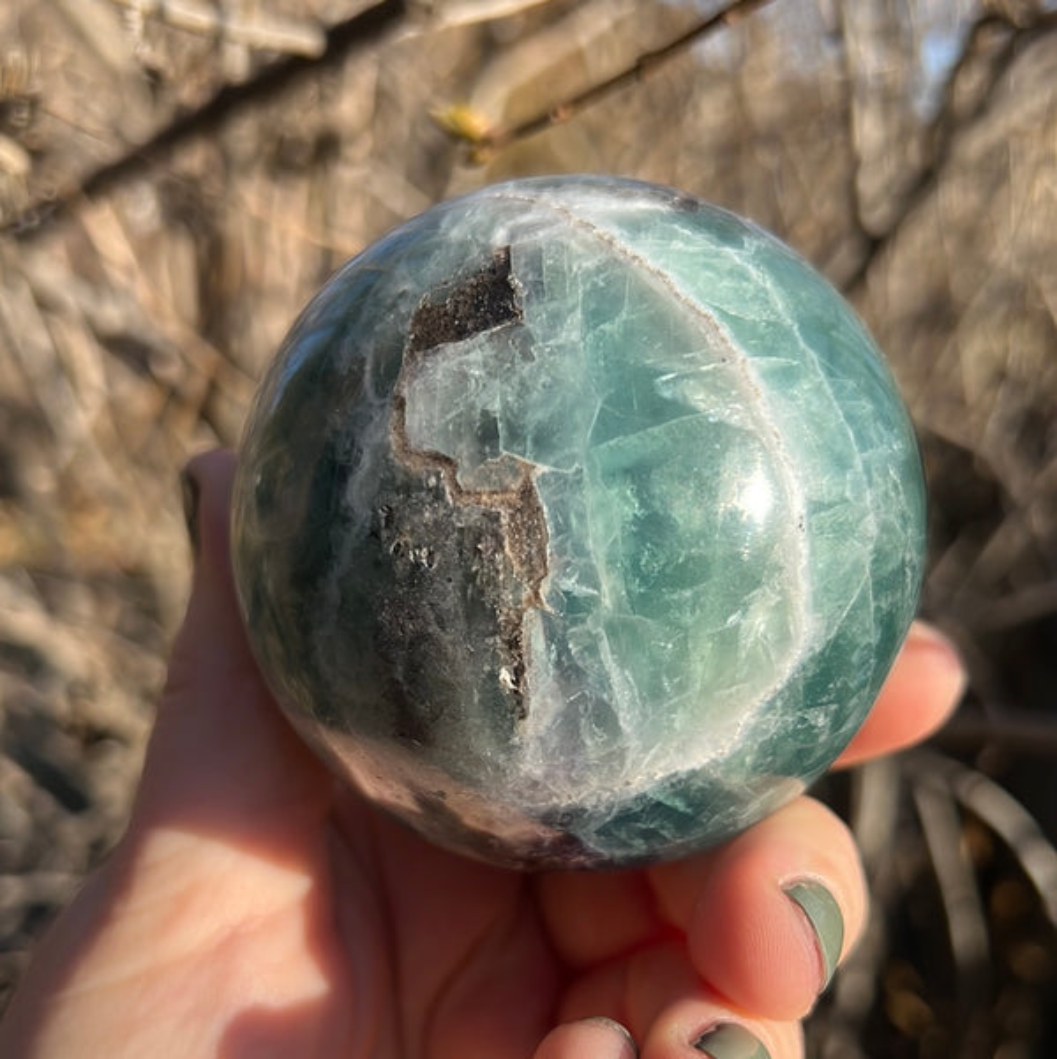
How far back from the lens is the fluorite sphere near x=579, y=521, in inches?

6.4

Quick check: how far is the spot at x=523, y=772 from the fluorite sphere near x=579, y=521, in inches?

0.9

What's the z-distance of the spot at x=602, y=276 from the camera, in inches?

6.6

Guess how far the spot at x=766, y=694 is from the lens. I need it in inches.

6.6

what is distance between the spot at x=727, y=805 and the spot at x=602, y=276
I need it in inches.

2.1

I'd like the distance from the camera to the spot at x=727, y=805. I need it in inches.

6.8

